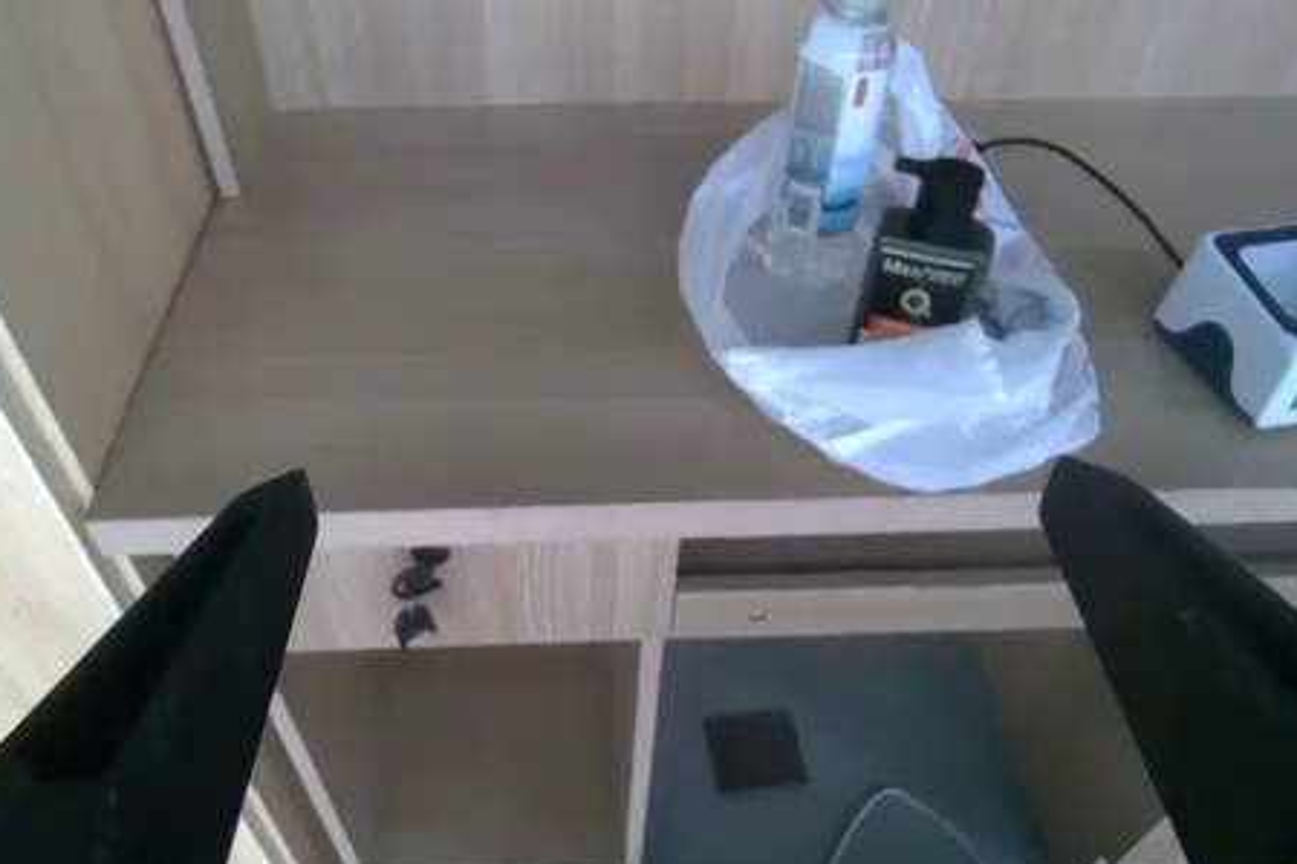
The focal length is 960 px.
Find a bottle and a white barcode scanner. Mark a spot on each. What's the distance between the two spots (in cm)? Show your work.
Bottle: at (847, 53), depth ~ 52.1 cm
White barcode scanner: at (1289, 322), depth ~ 52.4 cm
Difference in the image plane ~ 28.5 cm
Depth difference = 52.4 - 52.1 = 0.3 cm
Straight-line distance = sqrt(difference in the image plane**2 + depth difference**2) = sqrt(28.5**2 + 0.3**2) = 28.5 cm
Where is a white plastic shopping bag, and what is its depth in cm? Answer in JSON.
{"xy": [943, 408], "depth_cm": 46.8}
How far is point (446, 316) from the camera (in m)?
0.597
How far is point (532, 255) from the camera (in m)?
0.639
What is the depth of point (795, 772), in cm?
110.2
